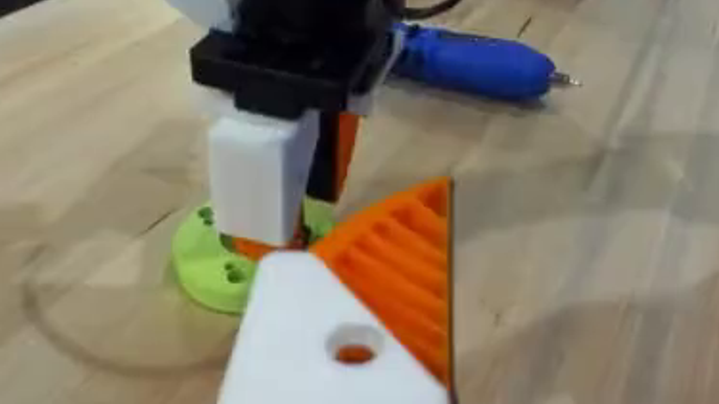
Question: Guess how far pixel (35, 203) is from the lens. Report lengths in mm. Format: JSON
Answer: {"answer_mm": 454}

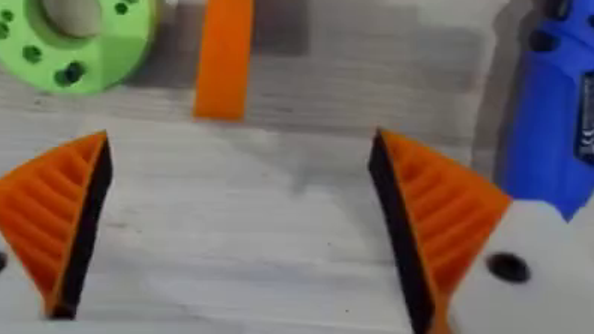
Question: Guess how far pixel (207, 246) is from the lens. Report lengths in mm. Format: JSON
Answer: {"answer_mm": 348}

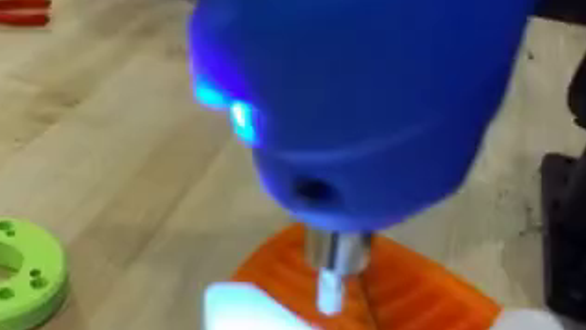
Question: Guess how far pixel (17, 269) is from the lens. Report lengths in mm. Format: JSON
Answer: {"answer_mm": 377}

